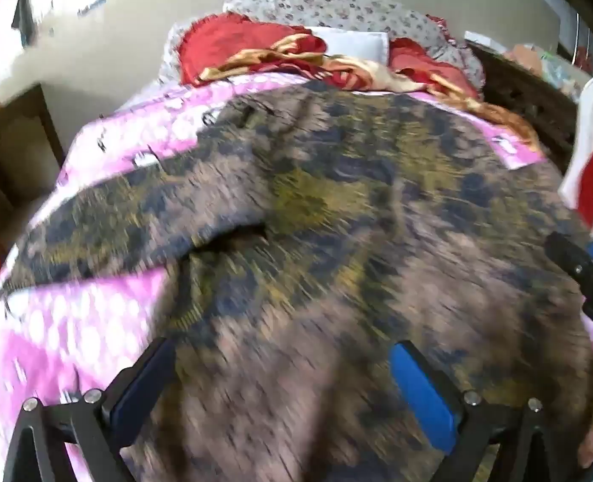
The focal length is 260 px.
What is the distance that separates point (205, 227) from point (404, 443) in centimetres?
21.9

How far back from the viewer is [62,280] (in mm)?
166

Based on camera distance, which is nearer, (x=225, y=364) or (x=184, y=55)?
(x=225, y=364)

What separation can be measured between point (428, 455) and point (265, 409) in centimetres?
10.7

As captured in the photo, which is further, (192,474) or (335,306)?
(335,306)

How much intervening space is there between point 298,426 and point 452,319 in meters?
0.139

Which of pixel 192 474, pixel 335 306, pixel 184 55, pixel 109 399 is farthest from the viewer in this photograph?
pixel 184 55

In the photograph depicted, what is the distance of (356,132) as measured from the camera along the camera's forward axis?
351mm

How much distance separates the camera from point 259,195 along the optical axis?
0.234 meters

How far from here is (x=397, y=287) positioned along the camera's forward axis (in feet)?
0.633

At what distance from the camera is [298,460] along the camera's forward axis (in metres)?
0.104

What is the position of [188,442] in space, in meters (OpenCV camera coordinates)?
(-0.061, 0.115, 0.106)

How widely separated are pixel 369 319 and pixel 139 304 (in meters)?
0.177

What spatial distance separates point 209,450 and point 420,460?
0.412ft

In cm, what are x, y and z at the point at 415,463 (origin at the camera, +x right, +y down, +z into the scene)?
(7.4, 12.7, 9.8)

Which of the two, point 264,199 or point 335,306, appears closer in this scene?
point 335,306

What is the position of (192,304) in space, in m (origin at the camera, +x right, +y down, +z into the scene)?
(-0.076, 0.045, 0.175)

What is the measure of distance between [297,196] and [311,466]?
0.771 ft

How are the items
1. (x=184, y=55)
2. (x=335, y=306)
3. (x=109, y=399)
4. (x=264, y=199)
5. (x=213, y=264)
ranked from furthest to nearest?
(x=184, y=55)
(x=264, y=199)
(x=213, y=264)
(x=335, y=306)
(x=109, y=399)

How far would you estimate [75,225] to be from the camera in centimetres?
21.4

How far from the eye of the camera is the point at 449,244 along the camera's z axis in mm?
229

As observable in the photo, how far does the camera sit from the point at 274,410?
0.418 ft

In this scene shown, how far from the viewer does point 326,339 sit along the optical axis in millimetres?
159
